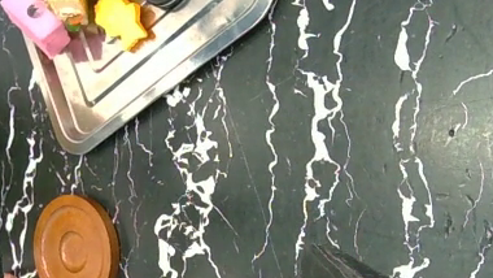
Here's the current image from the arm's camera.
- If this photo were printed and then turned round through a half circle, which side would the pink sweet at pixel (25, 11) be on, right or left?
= right
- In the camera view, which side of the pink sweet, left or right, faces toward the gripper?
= right
